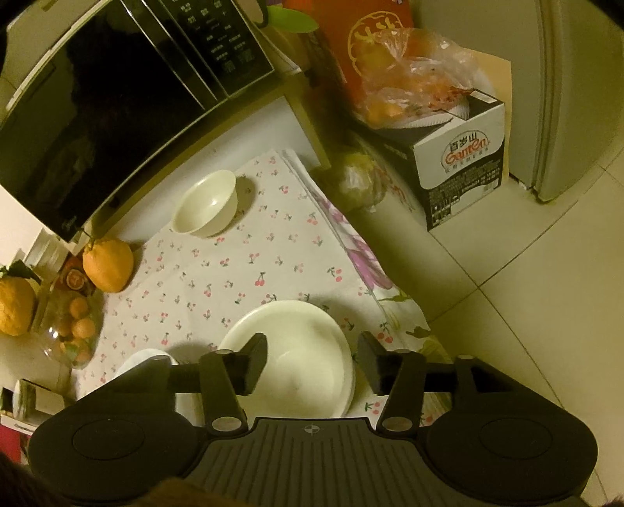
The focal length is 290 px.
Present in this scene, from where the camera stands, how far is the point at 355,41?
16.49 inches

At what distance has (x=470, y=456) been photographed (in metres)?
0.041

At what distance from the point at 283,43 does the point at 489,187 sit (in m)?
0.529

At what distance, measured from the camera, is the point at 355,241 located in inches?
11.87

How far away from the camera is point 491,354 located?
1.425 feet

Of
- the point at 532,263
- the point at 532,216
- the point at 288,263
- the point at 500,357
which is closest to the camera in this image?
the point at 288,263

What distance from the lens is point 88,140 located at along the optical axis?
28.4cm

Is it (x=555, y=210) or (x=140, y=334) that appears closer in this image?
(x=140, y=334)

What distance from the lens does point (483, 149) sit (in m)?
0.473

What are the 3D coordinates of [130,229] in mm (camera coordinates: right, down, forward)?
(-335, -75, 459)

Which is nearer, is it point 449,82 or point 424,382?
point 424,382

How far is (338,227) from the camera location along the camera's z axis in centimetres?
31.1

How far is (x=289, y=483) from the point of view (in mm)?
40

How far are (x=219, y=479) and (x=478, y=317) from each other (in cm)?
54.9

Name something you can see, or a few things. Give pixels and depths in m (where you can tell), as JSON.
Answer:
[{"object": "small bowl", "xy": [207, 211]}, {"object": "large bowl", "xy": [297, 343], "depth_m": 0.205}]

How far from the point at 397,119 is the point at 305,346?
17.44 inches

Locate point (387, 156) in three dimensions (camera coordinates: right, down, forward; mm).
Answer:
(147, -223, 534)

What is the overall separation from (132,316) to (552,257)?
77.7cm
